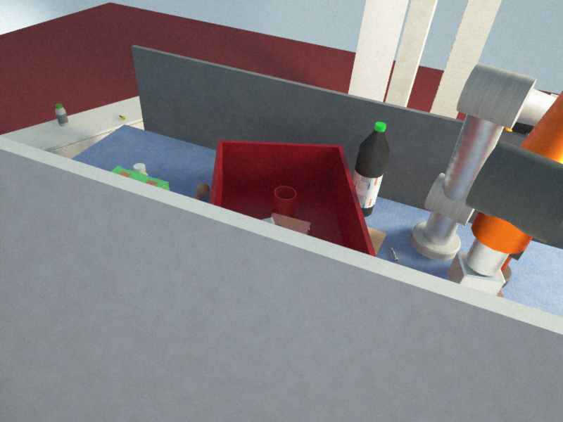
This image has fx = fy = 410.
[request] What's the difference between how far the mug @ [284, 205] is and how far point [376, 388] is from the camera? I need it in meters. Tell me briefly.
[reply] About 0.76 metres further away.
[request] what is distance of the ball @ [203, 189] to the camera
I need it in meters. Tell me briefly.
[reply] Around 1.31 metres.
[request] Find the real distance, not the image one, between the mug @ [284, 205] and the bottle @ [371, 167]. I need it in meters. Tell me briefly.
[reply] Approximately 0.28 metres.
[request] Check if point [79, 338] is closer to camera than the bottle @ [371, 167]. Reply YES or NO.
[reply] YES
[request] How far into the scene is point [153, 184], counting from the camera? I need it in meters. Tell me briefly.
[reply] Around 1.00 metres.
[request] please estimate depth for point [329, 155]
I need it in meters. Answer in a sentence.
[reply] That's 1.33 metres.
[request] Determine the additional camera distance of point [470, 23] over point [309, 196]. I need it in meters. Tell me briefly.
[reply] Estimated 0.84 metres.
